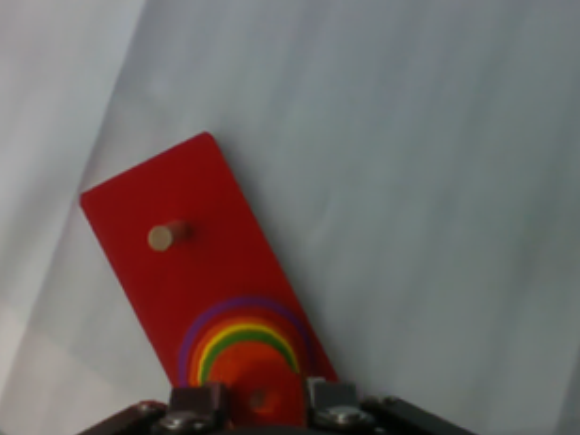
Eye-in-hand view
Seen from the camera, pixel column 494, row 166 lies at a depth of 357 mm.
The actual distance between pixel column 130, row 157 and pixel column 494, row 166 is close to 151 mm.
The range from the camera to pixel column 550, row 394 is 358 mm.
